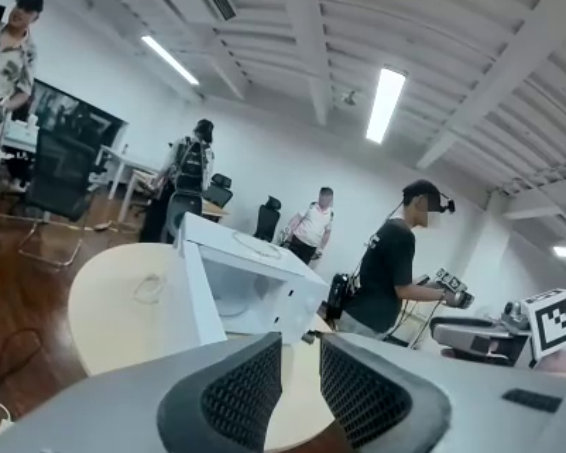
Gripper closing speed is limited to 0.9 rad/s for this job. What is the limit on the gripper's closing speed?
0.9 rad/s

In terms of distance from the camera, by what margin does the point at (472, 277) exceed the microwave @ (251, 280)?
1.64 m

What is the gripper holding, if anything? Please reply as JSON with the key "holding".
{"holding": null}

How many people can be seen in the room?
Four people can be seen in the room.

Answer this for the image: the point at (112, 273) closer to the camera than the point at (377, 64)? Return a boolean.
true

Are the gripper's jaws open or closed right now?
The gripper is slightly open, with a gap between its two jaws.

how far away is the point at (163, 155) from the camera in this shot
4.12 m

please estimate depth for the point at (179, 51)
2.73 m

